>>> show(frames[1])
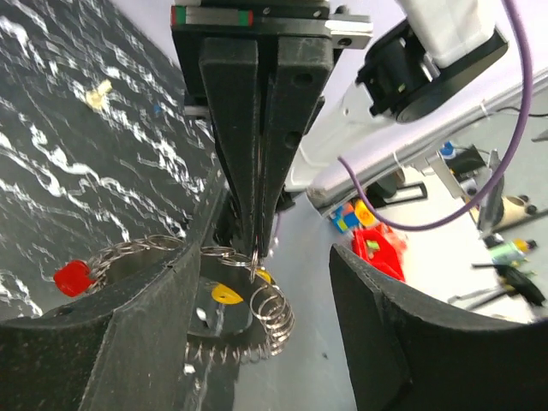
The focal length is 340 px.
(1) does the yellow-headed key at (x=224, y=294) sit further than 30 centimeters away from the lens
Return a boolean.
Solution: false
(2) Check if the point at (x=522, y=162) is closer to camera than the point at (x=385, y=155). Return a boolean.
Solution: false
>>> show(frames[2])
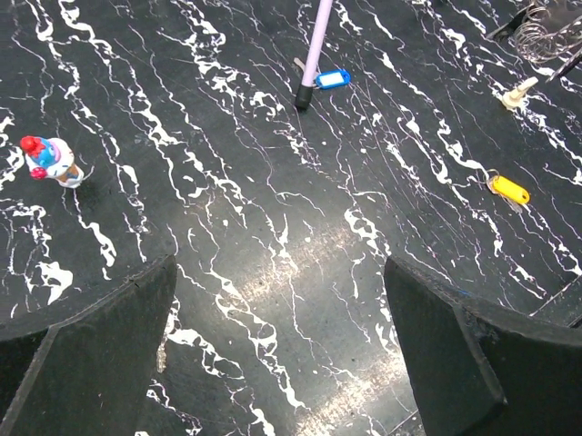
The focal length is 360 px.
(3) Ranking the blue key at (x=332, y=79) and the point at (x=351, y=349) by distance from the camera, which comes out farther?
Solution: the blue key at (x=332, y=79)
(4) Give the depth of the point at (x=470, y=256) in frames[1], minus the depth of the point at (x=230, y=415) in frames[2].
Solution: 209.8 centimeters
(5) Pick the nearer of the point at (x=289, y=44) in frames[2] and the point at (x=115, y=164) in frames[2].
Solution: the point at (x=115, y=164) in frames[2]
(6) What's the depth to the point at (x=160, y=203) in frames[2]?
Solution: about 38.6 centimeters
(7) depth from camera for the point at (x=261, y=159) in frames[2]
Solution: about 41.8 centimeters
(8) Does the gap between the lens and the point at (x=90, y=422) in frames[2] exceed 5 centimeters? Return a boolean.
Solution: true
